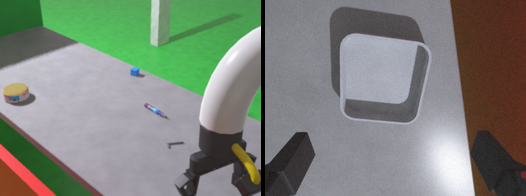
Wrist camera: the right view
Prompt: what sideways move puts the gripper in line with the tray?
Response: left: 12 mm

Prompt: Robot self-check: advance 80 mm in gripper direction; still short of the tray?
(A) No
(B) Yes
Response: B

